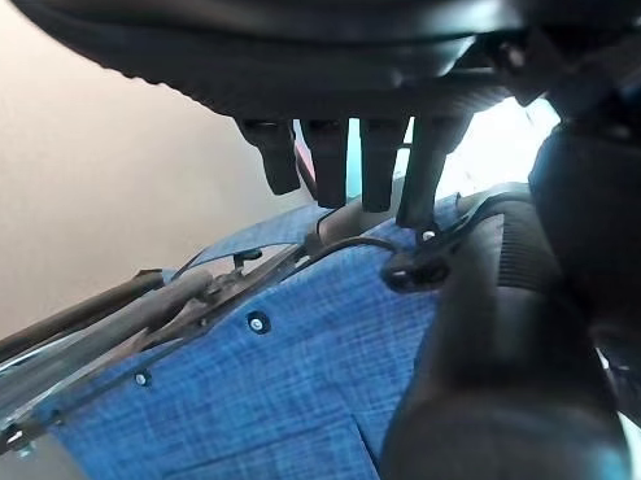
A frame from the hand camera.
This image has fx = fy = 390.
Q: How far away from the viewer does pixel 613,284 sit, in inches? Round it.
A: Around 2in.
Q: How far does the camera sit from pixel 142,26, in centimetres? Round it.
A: Around 6cm.
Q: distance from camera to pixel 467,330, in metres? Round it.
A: Around 0.06m.
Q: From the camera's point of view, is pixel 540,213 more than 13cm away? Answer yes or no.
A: No.
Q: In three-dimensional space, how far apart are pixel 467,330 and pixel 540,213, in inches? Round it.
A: Around 1in.
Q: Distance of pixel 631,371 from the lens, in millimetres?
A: Around 58mm.
